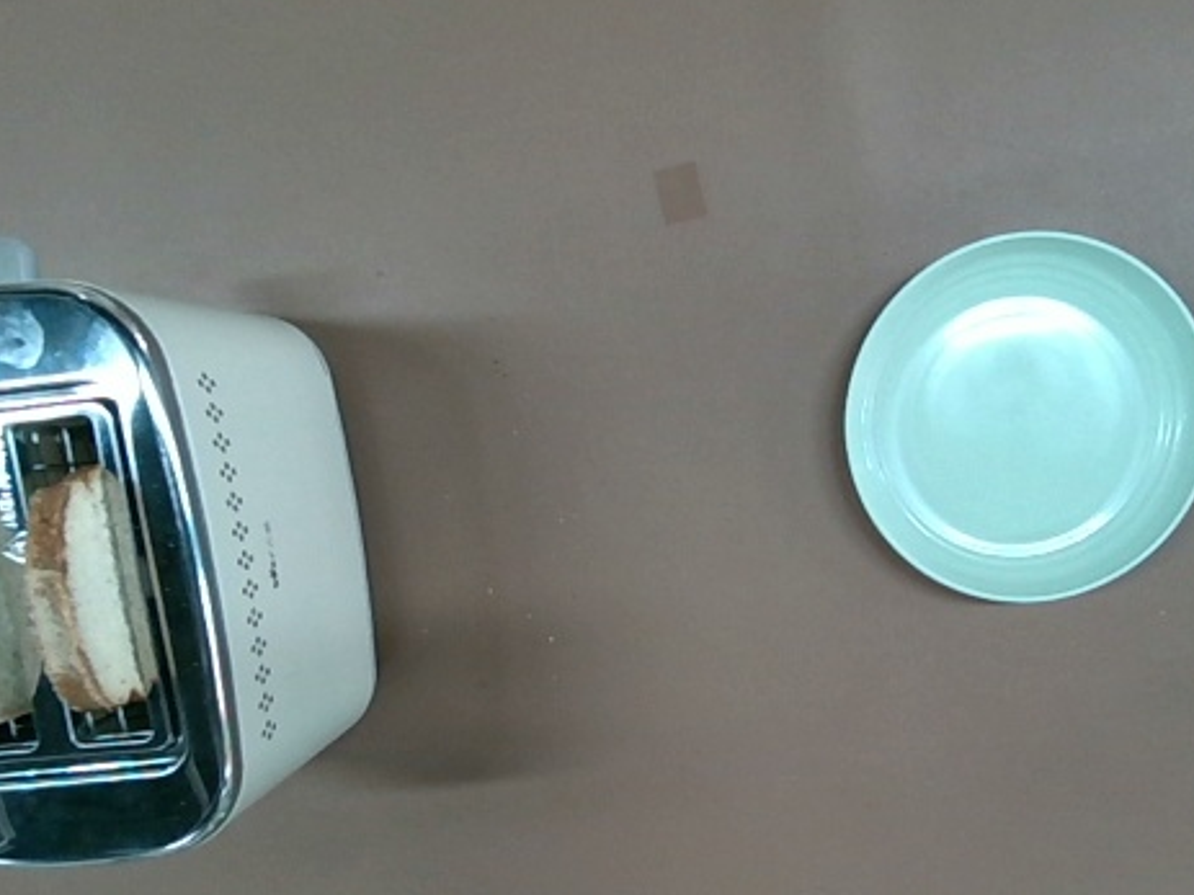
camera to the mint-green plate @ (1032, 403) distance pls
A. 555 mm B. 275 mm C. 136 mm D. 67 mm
A.
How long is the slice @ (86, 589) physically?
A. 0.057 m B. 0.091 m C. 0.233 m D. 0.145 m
B.
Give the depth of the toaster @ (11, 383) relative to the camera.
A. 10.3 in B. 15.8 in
B.
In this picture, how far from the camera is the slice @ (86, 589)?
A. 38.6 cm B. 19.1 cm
A.
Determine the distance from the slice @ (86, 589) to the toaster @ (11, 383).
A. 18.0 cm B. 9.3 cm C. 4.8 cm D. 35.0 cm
B.
